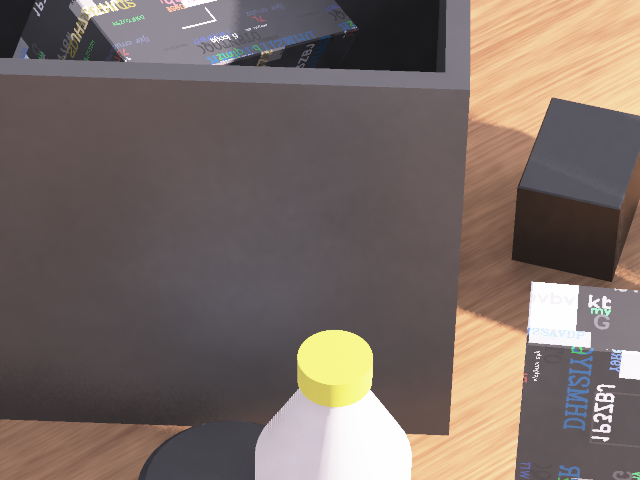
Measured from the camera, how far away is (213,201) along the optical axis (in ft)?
4.181

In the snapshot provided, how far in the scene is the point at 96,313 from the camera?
1.327 m

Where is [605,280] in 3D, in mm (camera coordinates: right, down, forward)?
(143, 20, 1450)

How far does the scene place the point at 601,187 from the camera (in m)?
1.425

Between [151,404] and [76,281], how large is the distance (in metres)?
0.087

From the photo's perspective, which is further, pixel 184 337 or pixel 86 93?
pixel 184 337

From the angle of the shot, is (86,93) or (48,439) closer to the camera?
(86,93)

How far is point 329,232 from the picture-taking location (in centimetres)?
128.5

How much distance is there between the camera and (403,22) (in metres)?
1.445

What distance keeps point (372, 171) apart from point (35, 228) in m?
0.155

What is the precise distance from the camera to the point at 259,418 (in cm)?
137.4

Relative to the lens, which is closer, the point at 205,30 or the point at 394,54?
the point at 205,30

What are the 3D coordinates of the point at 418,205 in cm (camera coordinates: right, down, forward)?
(4.3, -1.5, 127.1)

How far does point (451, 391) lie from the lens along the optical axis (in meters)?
1.355

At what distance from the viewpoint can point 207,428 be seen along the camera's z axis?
52.43 inches

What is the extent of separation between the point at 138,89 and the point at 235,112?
0.140 ft

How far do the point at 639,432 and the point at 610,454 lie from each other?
0.019 m
